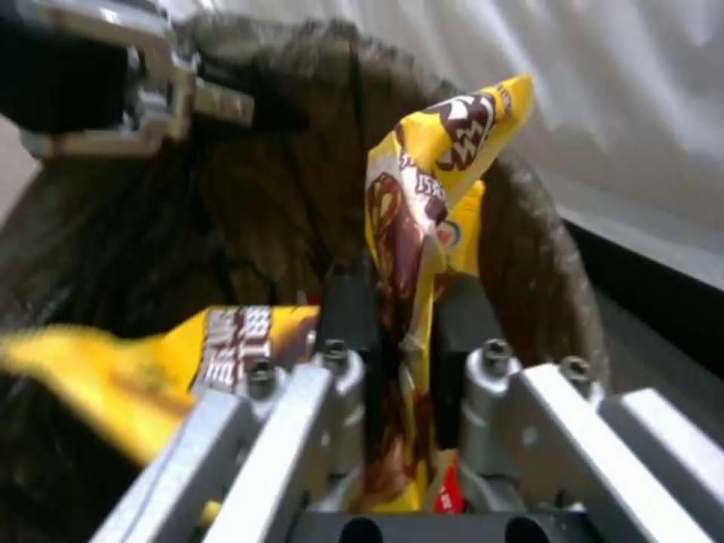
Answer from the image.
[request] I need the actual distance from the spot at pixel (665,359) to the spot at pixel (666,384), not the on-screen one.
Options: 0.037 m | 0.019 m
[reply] 0.019 m
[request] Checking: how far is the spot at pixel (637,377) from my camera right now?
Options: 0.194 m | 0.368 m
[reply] 0.368 m
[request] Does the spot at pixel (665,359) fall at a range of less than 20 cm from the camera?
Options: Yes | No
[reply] No
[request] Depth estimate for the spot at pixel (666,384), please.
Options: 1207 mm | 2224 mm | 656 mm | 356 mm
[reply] 356 mm
